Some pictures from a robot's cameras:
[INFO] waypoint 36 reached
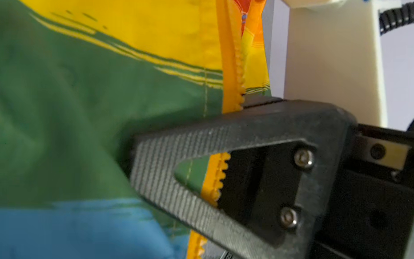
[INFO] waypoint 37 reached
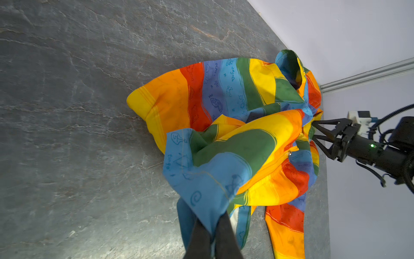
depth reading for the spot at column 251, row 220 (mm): 312
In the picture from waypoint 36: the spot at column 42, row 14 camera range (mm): 75
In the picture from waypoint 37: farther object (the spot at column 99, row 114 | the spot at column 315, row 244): spot at column 315, row 244
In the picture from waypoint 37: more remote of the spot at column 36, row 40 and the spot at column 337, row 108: spot at column 337, row 108
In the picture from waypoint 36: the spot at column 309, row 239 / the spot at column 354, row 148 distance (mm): 39
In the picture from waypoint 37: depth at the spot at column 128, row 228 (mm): 182
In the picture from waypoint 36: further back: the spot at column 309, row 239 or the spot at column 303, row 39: spot at column 303, row 39
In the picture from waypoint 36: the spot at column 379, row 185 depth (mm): 109
